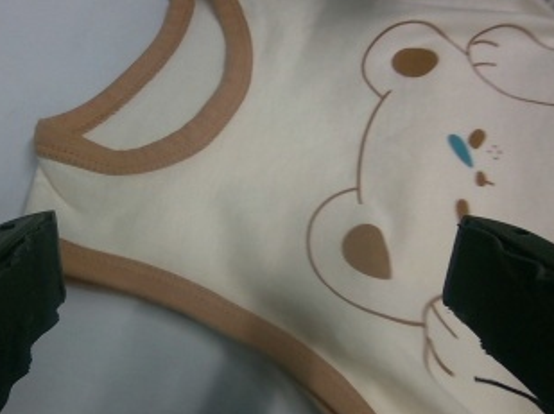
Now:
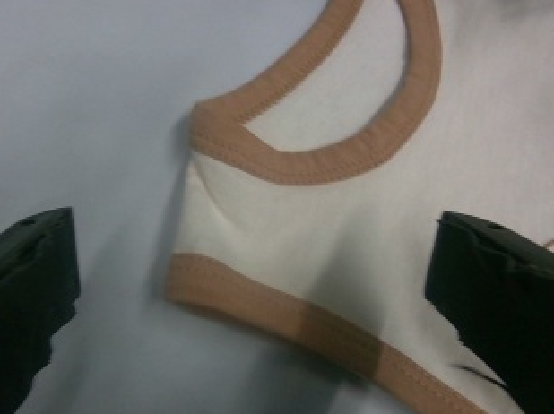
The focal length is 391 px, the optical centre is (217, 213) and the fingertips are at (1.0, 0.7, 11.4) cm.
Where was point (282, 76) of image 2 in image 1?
[119, 92]
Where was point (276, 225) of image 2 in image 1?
[109, 206]
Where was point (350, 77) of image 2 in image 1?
[176, 87]
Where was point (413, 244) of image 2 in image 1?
[225, 210]
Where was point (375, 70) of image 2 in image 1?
[198, 80]
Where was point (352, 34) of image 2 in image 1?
[178, 54]
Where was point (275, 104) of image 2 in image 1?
[113, 115]
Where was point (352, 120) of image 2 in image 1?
[177, 120]
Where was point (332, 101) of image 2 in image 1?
[161, 107]
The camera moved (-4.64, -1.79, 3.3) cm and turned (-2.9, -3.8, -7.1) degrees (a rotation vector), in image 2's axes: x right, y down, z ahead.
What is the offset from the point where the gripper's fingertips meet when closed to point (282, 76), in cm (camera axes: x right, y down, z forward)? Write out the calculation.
In image 1: (119, 92)
Lens distortion: small
Corrected for the turn = (119, 92) rotated by (2.9, 3.8, 7.1) degrees = (162, 62)
Disparity in x = 162 - 282 = -120 px
Pixels from centre = 162 - 217 = -55 px
Depth = (focal length · move right - pixels from centre · move ahead) / disparity = (391 · (-4.64) - (-55) · 3.3) / (-120) = (-1814.24 - (-181.5)) / (-120) = -1632.74 / (-120) = 13.6 cm
Right of the camera = (x - centre x) · depth / focal length = (282 - 217) · 13.6 / 391 = 2.3 cm
Down from the camera = (y - centre y) · depth / focal length = (76 - 213) · 13.6 / 391 = -4.8 cm
From the fingertips = (right, down, depth) - fingertips = (2.3, -4.8, 13.6) - (1.0, 0.7, 11.4) = (1.3, -5.5, 2.2) cm
Between the fingers? no
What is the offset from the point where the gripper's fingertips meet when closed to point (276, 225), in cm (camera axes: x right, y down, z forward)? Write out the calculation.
In image 1: (109, 206)
Lens distortion: small
Corrected for the turn = (109, 206) rotated by (2.9, 3.8, 7.1) degrees = (139, 175)
Disparity in x = 139 - 276 = -137 px
Pixels from centre = 139 - 217 = -78 px
Depth = (focal length · move right - pixels from centre · move ahead) / disparity = (391 · (-4.64) - (-78) · 3.3) / (-137) = (-1814.24 - (-257.4)) / (-137) = -1556.84 / (-137) = 11.4 cm
Right of the camera = (x - centre x) · depth / focal length = (276 - 217) · 11.4 / 391 = 1.7 cm
Down from the camera = (y - centre y) · depth / focal length = (225 - 213) · 11.4 / 391 = 0.3 cm
From the fingertips = (right, down, depth) - fingertips = (1.7, 0.3, 11.4) - (1.0, 0.7, 11.4) = (0.7, -0.4, 0.0) cm
Between the fingers? yes
